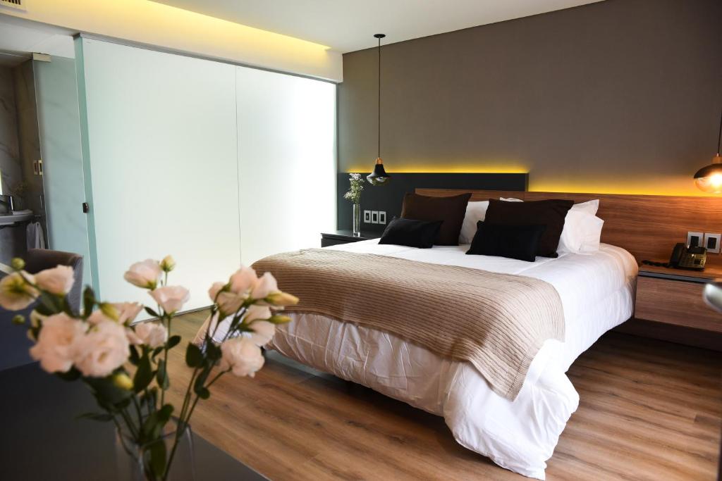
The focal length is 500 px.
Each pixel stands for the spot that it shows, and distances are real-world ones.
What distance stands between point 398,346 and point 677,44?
9.29ft

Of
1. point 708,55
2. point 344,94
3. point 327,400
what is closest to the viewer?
point 327,400

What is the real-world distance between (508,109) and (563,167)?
68 cm

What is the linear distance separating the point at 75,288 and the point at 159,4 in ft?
8.93

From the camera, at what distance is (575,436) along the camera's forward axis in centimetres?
231

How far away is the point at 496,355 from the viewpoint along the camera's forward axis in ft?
6.97

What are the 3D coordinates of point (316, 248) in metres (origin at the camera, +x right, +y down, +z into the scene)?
(-0.31, 0.06, 3.52)

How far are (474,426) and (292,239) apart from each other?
334cm

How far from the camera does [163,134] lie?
3994mm

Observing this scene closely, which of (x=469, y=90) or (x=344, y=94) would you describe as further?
(x=344, y=94)

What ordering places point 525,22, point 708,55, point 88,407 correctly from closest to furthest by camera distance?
point 88,407, point 708,55, point 525,22

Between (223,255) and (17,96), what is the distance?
86.1 inches

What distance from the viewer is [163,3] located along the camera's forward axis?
3.76 meters

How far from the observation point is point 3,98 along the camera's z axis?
4.23 metres

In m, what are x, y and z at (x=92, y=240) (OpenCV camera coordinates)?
(-1.98, 0.00, 3.70)

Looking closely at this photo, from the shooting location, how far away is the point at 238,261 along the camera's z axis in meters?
4.65

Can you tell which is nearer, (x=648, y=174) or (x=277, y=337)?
(x=277, y=337)

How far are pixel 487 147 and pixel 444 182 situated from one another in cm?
49

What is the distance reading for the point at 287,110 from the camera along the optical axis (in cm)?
492

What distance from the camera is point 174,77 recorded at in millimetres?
4031

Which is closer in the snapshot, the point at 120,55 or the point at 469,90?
the point at 120,55

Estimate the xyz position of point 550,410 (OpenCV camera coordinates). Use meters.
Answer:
(0.78, 0.70, 2.07)

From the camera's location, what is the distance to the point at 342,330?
2654 mm
